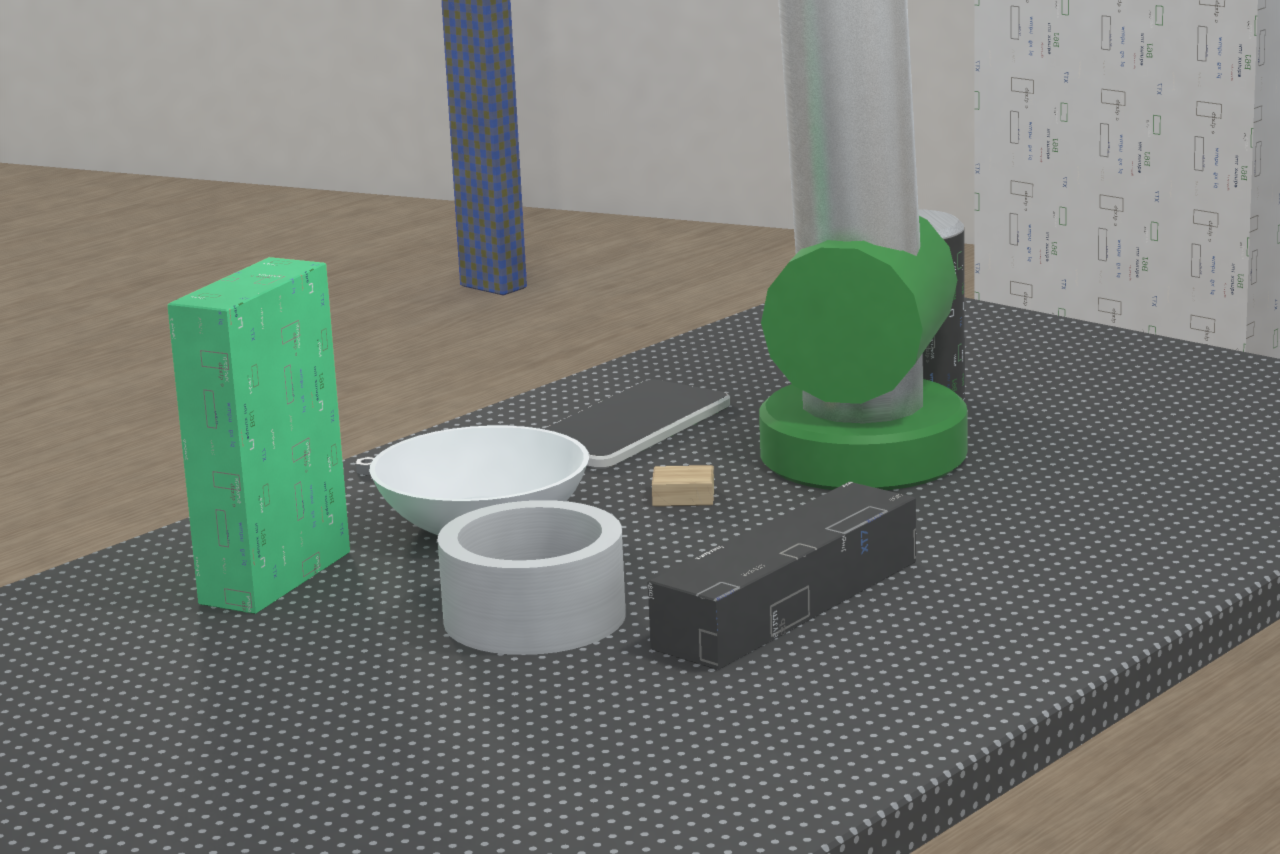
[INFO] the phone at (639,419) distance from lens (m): 1.7
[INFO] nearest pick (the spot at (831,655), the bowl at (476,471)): spot at (831,655)
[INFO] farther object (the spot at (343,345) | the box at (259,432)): spot at (343,345)
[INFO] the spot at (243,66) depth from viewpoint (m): 5.6
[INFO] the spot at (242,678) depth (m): 1.3
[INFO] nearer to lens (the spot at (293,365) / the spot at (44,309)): spot at (293,365)
